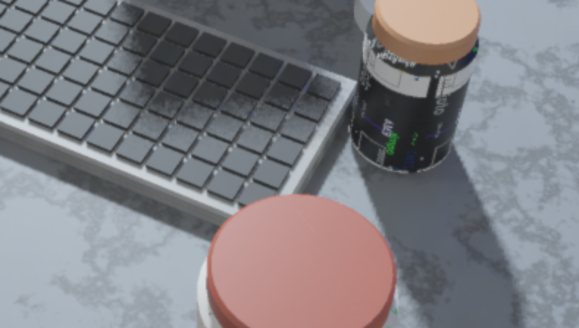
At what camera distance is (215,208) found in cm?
65.7

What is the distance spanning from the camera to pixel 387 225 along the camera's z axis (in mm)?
676

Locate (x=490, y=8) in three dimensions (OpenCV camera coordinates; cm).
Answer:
(13.3, -10.3, 80.1)

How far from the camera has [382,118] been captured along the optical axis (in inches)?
26.28

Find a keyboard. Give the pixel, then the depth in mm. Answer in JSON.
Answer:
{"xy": [11, 46], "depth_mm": 725}

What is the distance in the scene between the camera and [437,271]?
2.161ft

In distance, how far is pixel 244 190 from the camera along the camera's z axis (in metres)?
0.663

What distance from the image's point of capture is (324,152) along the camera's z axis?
70.1 centimetres

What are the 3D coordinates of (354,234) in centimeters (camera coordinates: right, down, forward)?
(2.8, 3.0, 50.9)

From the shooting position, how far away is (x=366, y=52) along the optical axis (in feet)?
2.145

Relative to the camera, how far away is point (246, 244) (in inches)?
19.71
